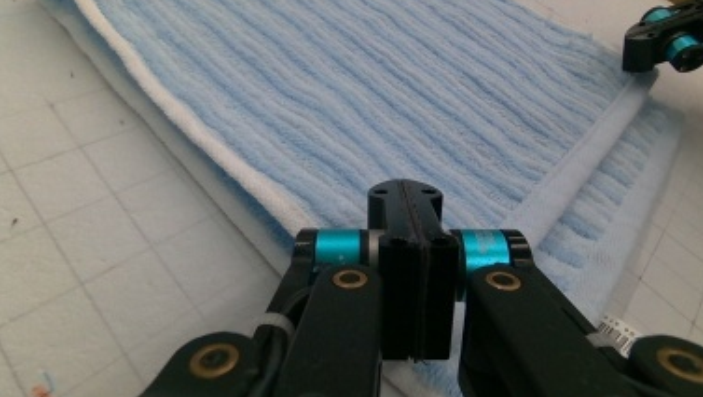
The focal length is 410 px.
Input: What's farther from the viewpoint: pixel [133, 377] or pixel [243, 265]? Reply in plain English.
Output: Of pixel [133, 377] and pixel [243, 265], the more distant from the viewpoint is pixel [243, 265].
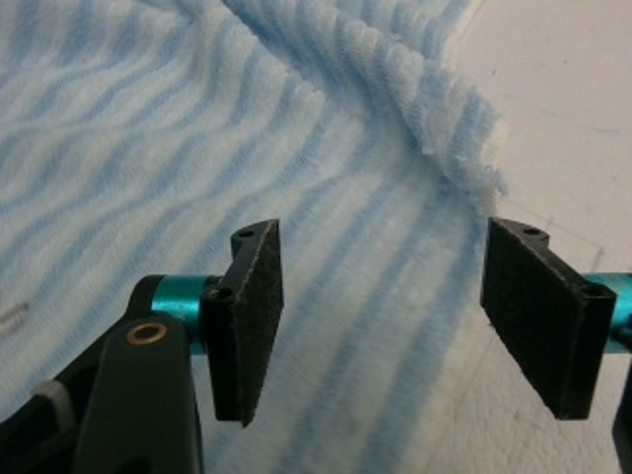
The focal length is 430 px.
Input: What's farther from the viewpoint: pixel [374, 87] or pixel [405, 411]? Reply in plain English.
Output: Of pixel [374, 87] and pixel [405, 411], the more distant from the viewpoint is pixel [374, 87].
